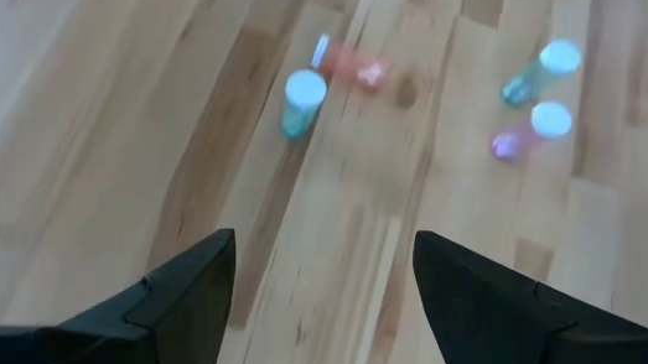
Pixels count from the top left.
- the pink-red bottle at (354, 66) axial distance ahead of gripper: 25.9 centimetres.
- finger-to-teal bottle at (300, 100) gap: 16.7 centimetres.
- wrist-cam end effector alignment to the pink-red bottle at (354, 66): 3.9 centimetres to the right, 3.1 centimetres up.
